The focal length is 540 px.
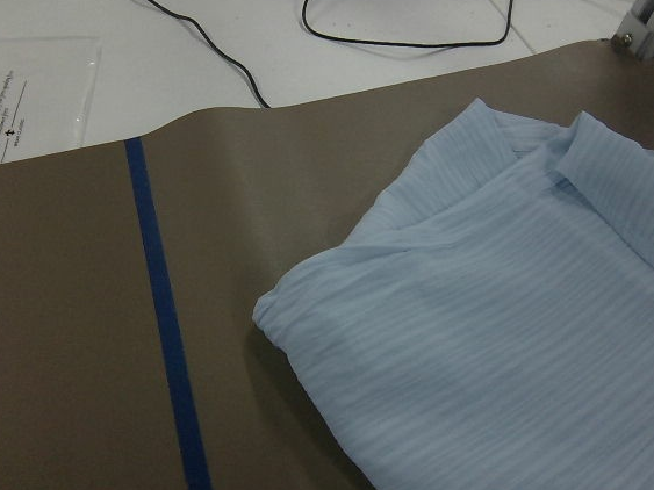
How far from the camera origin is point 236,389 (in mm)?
260

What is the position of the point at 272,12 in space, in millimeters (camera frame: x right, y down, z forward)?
(-60, -256, 591)

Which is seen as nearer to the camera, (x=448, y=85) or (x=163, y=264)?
(x=163, y=264)

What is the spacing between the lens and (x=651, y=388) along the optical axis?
0.870 feet

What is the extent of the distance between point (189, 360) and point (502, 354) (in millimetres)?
156

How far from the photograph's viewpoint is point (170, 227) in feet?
1.01

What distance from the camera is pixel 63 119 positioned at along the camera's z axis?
488 millimetres

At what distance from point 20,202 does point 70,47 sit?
0.30 m

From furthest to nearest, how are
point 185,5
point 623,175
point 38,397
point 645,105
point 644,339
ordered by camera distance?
point 185,5 > point 645,105 > point 623,175 > point 644,339 > point 38,397

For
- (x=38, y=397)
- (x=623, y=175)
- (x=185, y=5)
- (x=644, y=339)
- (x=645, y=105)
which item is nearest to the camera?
(x=38, y=397)

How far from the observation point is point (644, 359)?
0.27m

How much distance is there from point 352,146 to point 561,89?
165 mm

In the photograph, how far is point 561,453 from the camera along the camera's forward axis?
0.808ft

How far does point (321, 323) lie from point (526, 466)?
4.44 inches

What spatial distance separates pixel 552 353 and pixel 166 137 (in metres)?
0.26

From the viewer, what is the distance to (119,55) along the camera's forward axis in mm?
541

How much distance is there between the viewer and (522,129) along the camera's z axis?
35.7 centimetres

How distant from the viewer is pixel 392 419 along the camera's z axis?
0.25m

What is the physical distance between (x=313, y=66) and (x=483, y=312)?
1.157ft

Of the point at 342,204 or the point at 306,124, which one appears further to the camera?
the point at 306,124

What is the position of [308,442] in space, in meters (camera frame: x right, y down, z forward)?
(-0.008, 0.090, 0.248)

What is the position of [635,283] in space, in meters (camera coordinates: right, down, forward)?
(0.172, 0.022, 0.298)

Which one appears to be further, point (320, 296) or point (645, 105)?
point (645, 105)
